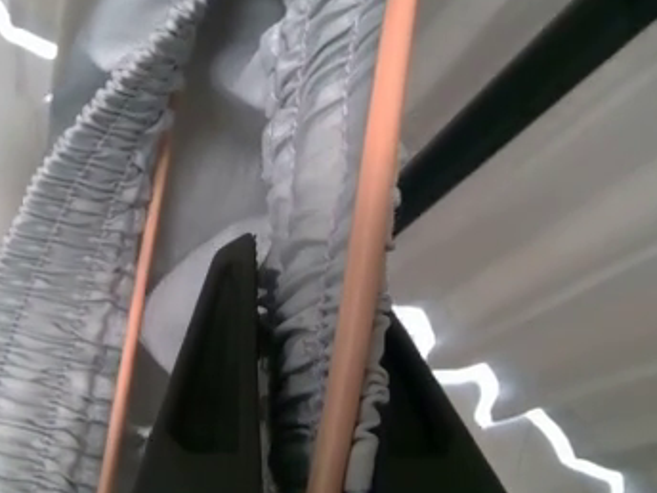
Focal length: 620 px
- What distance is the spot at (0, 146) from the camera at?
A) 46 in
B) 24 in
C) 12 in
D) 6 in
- A)
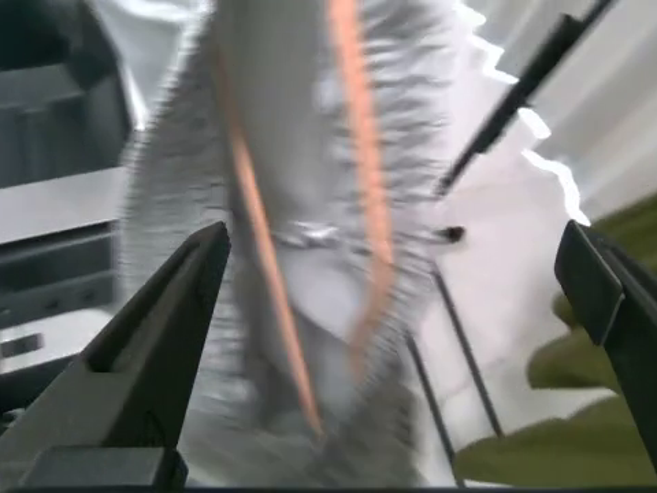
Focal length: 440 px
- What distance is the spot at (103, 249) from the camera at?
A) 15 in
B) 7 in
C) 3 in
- A)
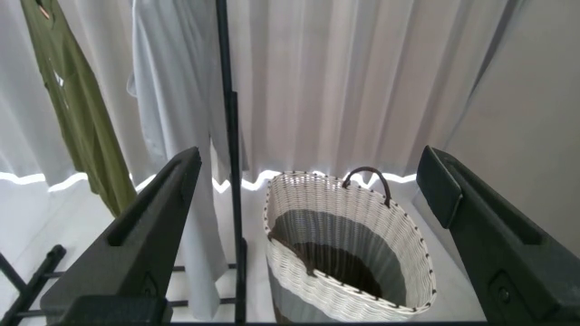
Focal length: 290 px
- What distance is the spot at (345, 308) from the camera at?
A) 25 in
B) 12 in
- A)
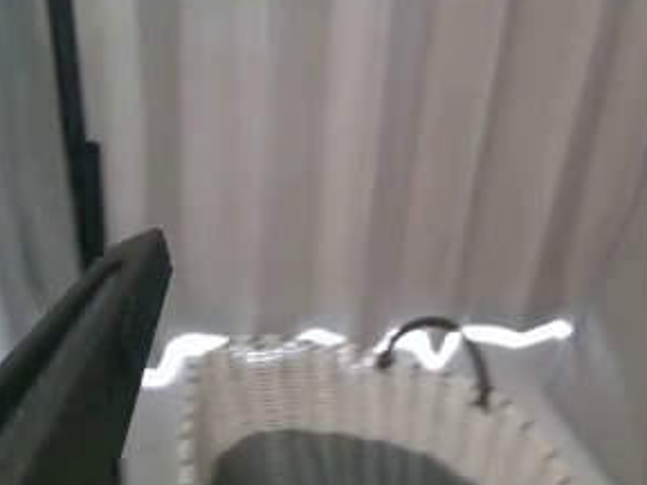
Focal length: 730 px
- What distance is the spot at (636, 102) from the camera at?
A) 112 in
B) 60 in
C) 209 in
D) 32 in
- B)
